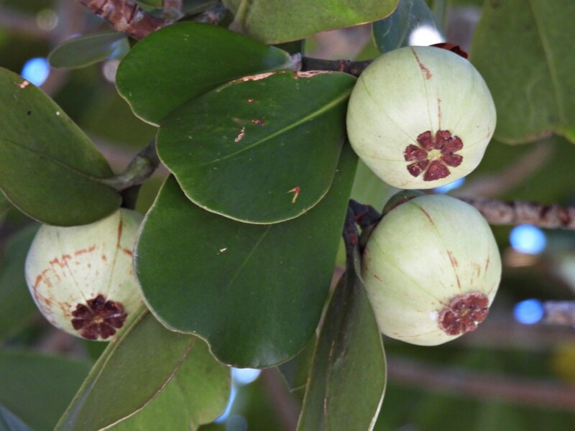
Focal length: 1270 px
the twig at (334, 65) ↔ the round fruit at (420, 117) distance:
0.06 m
the clusia rosea fruit at (430, 269) z distance from camera:
0.52 m
distance from camera to the round fruit at (420, 117):
0.51 m
the twig at (334, 65) depth (from camera):
0.55 m
the thick oval leaf at (241, 272) distance from the clusia rosea fruit at (430, 269):
0.08 m
3D distance between the spot at pixel (398, 149) and the spot at pixel (391, 106):
0.02 m
the thick oval leaf at (241, 272) z-depth:
0.52 m
